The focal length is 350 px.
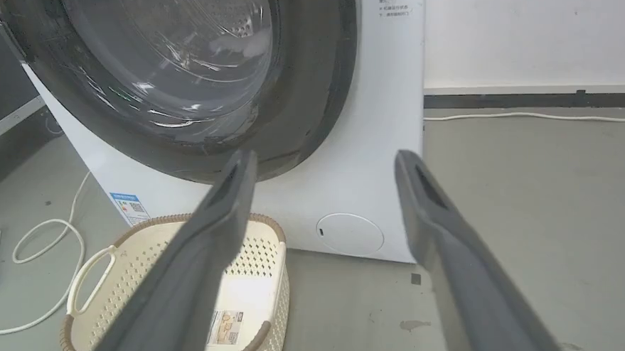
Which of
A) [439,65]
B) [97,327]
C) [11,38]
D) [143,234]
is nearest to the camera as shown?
[11,38]

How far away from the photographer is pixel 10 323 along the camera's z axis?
0.69 meters

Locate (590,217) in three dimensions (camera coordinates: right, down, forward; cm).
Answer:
(52.7, 8.0, 65.3)

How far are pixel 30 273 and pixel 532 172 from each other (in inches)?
44.60

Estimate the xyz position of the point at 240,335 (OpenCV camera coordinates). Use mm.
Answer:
(-119, 260, 592)

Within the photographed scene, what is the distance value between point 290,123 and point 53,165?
1.09 meters

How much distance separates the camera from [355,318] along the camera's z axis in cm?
59.6

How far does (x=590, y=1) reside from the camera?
0.71 meters

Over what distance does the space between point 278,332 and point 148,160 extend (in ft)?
1.03

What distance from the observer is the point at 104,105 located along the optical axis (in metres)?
0.50

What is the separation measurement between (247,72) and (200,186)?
242 millimetres

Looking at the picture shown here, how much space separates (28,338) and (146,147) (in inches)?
18.21

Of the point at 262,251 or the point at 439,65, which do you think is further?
the point at 439,65

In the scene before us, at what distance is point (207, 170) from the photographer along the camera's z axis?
1.658 feet

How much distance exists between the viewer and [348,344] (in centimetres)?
56.7

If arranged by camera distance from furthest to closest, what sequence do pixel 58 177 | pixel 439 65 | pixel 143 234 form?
pixel 58 177, pixel 439 65, pixel 143 234

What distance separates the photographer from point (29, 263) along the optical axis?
79.9cm

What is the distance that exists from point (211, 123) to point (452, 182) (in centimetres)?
54.9

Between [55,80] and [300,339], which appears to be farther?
[300,339]

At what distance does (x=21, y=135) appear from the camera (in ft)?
4.08

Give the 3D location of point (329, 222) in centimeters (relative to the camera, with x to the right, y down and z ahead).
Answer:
(2.6, 7.7, 58.7)

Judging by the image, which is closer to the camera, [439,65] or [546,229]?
[546,229]

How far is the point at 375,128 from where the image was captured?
0.44m
